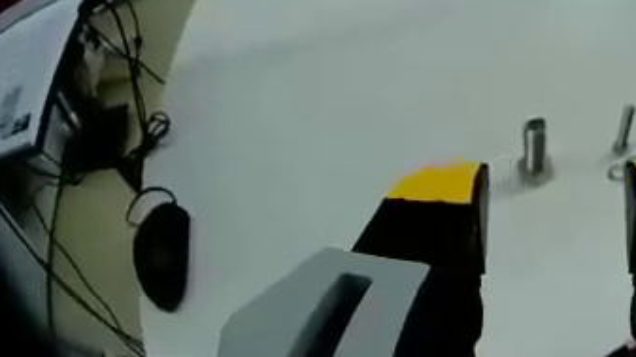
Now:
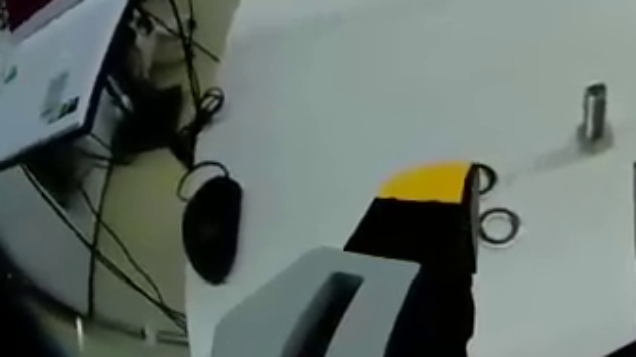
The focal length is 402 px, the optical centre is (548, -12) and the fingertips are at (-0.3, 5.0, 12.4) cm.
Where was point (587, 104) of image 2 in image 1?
[527, 138]
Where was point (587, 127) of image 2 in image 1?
[528, 160]
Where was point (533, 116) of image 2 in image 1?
[475, 147]
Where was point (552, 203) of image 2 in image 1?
[501, 231]
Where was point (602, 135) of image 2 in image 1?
[543, 168]
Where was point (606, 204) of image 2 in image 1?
[552, 234]
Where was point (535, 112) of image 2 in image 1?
[477, 144]
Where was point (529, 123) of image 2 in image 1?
[472, 155]
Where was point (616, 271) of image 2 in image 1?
[570, 293]
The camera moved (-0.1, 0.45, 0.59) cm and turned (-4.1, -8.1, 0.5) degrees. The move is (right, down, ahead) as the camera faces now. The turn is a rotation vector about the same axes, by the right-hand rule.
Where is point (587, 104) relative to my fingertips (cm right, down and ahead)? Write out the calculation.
Match in image 1: (527, 138)
Lens distortion: small
Corrected for the turn = (527, 138) rotated by (4.1, 8.1, -0.5) degrees = (585, 106)
Shift in x = 585 - 587 = -2 px, too small to triangulate
Depth by eye: about 31.5 cm
Right of the camera: about 3.2 cm
Down from the camera: about 9.4 cm
Offset = (right, down, depth) - fingertips = (3.2, 9.4, 31.5) - (-0.3, 5.0, 12.4) = (3.5, 4.4, 19.1) cm
Is that point where the fingertips would close? no
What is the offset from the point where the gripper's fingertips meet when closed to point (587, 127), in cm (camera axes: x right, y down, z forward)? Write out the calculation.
Match in image 1: (528, 160)
Lens distortion: small
Corrected for the turn = (528, 160) rotated by (4.1, 8.1, -0.5) degrees = (586, 127)
Shift in x = 586 - 587 = -1 px, too small to triangulate
Depth by eye: about 32.6 cm
Right of the camera: about 3.4 cm
Down from the camera: about 11.8 cm
Offset = (right, down, depth) - fingertips = (3.4, 11.8, 32.6) - (-0.3, 5.0, 12.4) = (3.7, 6.8, 20.2) cm
Is that point where the fingertips would close? no
